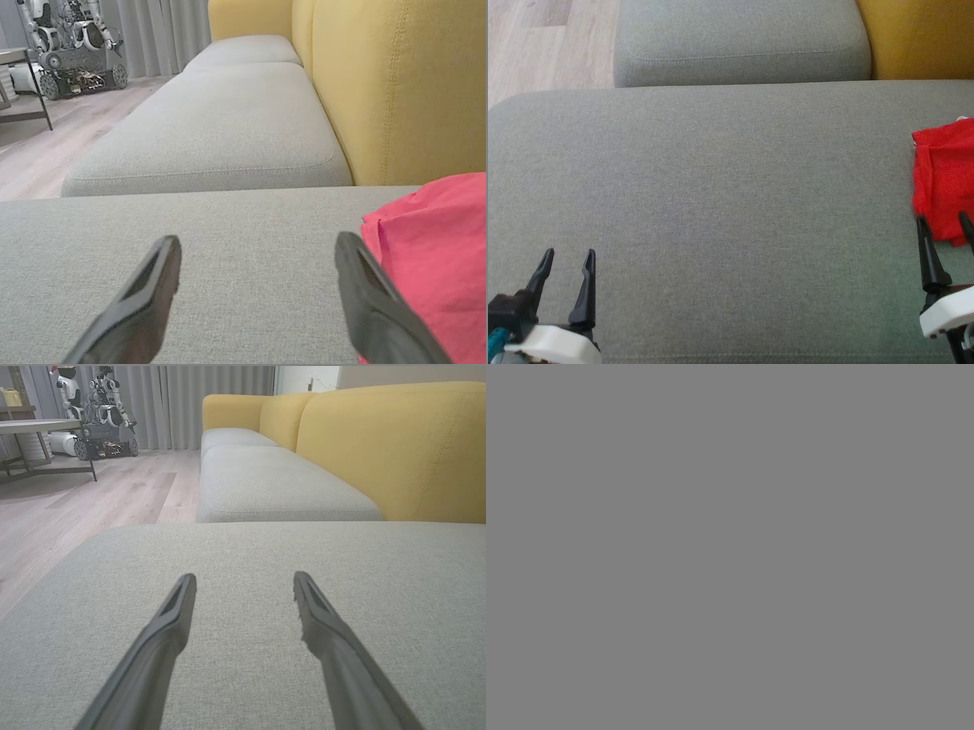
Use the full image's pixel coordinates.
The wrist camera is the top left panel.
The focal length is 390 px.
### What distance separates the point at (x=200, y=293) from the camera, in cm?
It's 32.1 centimeters away.

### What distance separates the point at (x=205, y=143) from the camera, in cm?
It's 75.9 centimeters away.

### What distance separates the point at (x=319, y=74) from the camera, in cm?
It's 126.9 centimeters away.

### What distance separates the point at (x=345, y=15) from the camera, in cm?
It's 84.7 centimeters away.

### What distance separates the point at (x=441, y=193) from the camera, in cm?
It's 30.1 centimeters away.

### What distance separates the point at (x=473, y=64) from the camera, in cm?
It's 53.7 centimeters away.

